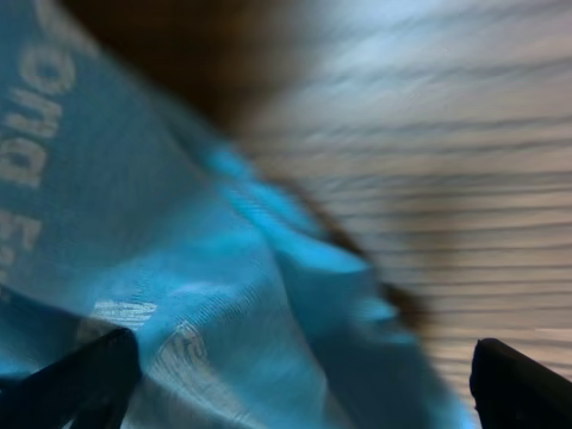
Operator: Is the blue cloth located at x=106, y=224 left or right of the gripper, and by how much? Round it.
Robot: left 5 cm
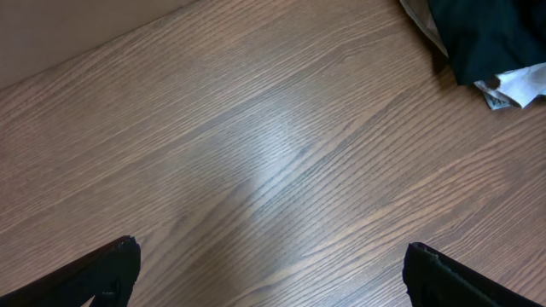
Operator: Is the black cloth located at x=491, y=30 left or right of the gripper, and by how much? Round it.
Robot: right 26 cm
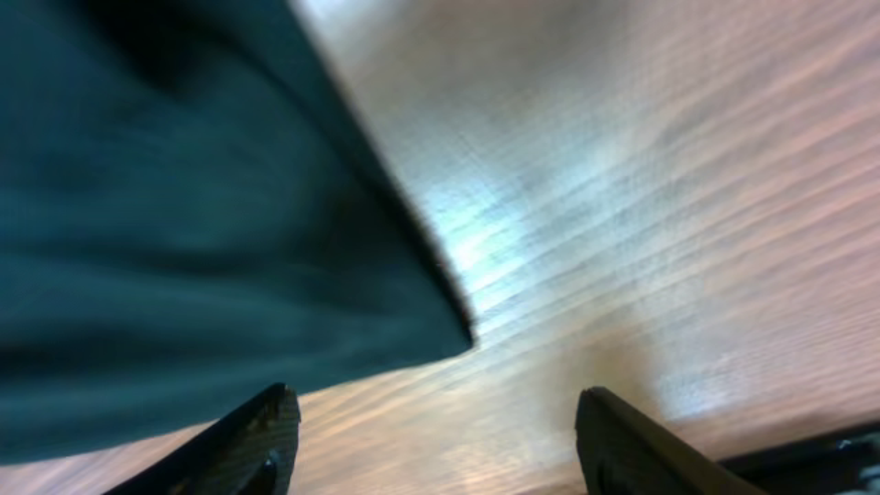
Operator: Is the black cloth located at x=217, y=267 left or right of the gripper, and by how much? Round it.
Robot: left 8 cm
